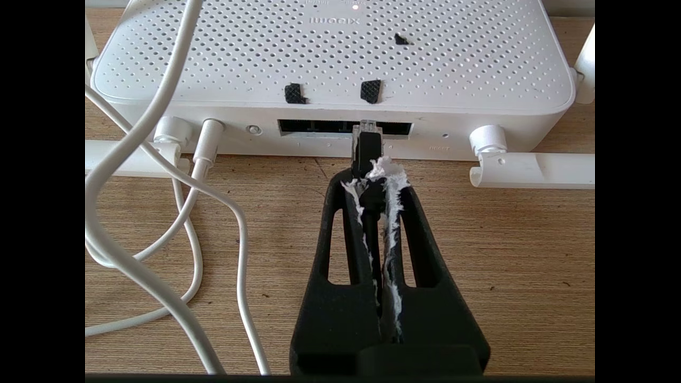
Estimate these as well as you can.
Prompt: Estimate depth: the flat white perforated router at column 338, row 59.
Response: It's about 14.3 cm away.

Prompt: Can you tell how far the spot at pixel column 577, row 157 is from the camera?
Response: That's 13.5 cm.

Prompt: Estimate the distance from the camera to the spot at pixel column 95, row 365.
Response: Looks like 12.3 cm.

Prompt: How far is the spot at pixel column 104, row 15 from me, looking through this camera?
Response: Its depth is about 21.3 cm.

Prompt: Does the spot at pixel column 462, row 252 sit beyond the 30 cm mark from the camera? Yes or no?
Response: no

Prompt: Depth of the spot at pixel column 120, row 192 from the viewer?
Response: About 15.4 cm from the camera.

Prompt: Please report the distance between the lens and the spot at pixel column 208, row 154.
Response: The depth is 13.2 cm.

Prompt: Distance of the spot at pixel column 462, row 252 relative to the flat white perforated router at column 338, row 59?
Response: ~9.5 cm

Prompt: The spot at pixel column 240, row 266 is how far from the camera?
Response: It's 13.6 cm away.

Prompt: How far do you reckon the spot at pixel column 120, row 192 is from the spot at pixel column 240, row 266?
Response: approx 6.8 cm

